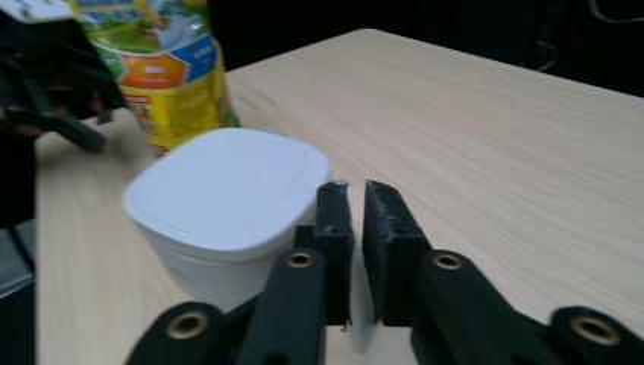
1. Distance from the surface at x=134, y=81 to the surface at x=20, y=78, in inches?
about 5.3 inches
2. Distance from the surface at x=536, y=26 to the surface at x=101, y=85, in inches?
about 64.6 inches
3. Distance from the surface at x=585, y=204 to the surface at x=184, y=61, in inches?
about 13.4 inches
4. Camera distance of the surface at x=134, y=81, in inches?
about 10.5 inches
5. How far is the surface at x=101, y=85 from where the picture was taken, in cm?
about 36.7 centimeters
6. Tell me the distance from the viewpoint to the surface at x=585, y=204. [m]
about 0.262 meters
